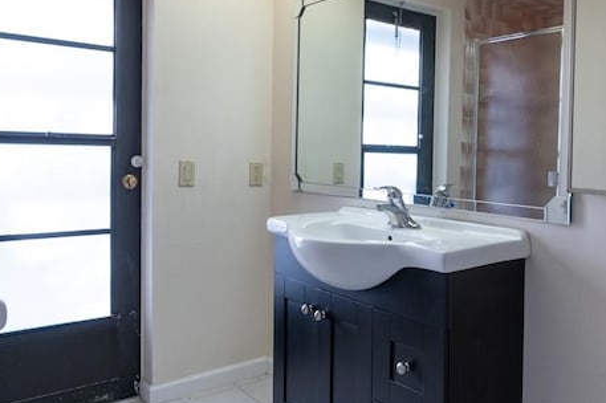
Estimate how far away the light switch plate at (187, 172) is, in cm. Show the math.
Edges: (186, 160), (186, 187)
Real size ≈ 12.0 cm
Apparent size = 187 - 160 = 27 px
Focal length ≈ 550 px
Distance = focal length * real size / apparent size = 550 * 12.0 / 27 = 244.4 cm
